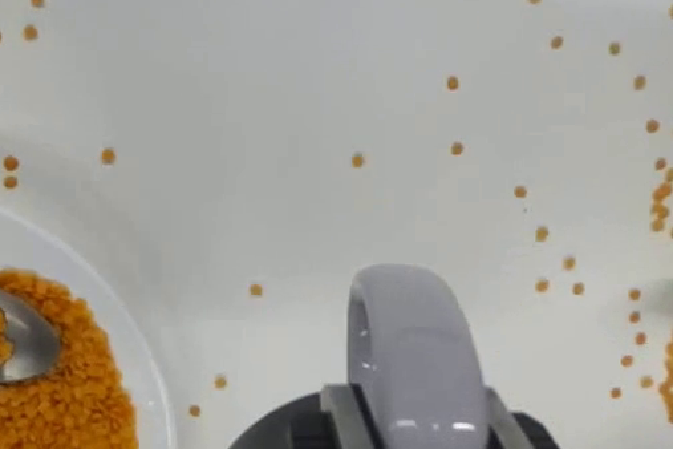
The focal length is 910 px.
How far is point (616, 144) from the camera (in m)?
0.318
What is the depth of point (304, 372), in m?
0.323
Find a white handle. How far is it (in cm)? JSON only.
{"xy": [413, 368], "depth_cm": 15.0}
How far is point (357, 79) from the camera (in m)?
0.306
